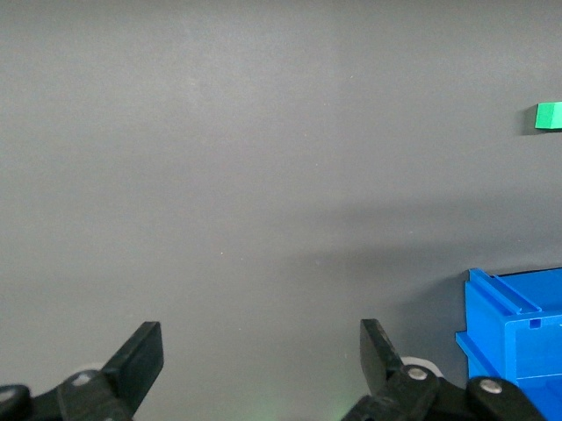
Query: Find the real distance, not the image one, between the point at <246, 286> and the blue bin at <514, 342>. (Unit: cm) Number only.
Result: 38.9
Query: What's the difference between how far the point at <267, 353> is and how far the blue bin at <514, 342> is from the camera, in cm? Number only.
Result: 17.0
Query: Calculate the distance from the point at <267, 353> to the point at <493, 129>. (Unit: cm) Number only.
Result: 51.5
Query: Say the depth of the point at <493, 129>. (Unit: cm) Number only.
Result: 49.7
